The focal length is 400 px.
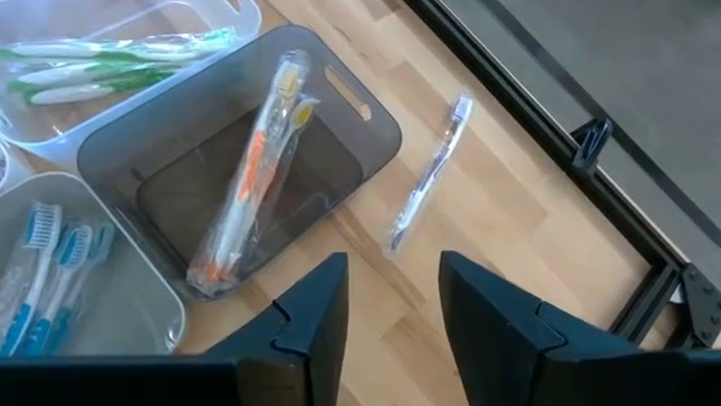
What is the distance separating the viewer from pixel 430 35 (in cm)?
45.2

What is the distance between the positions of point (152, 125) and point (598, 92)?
1.807 meters

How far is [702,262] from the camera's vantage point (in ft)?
4.915

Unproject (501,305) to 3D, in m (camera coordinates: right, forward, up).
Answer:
(0.025, 0.073, -0.019)

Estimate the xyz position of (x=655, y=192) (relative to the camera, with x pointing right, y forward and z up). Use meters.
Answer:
(1.147, 1.554, 0.041)

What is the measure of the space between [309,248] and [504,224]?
0.194 metres

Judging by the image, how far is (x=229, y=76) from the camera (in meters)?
0.322

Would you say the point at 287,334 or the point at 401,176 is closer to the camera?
the point at 287,334

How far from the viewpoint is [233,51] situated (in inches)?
12.00

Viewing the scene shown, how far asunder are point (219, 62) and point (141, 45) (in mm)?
82

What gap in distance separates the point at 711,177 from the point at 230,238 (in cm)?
205.3

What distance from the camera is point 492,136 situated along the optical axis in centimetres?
42.9

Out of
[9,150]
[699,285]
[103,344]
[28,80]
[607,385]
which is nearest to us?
[607,385]

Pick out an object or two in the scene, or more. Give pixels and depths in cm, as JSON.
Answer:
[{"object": "orange toothbrush", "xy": [248, 181], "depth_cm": 30.5}, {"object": "purple-and-white toothbrush", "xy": [428, 176], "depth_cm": 39.3}, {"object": "smoky grey plastic bin", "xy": [340, 120], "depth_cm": 36.0}]

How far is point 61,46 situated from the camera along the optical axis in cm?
31.6

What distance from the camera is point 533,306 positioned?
7.2 cm

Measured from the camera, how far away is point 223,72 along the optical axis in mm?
314

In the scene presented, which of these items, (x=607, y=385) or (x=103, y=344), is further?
(x=103, y=344)
